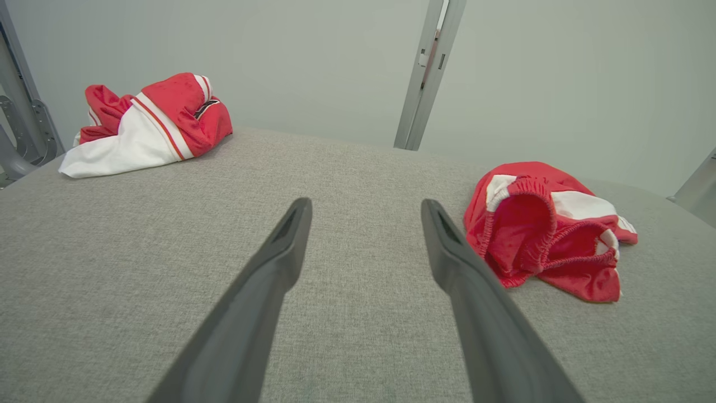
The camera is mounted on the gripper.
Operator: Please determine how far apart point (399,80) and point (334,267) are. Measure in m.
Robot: Around 0.589 m.
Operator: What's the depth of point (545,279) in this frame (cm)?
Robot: I'd estimate 24.8 cm.
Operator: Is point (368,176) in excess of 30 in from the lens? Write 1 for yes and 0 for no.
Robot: 0
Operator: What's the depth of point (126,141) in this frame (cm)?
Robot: That's 29.8 cm.
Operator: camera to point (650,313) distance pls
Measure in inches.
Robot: Somewhere near 9.5 in.
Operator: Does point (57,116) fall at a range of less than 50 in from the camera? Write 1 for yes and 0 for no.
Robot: 1
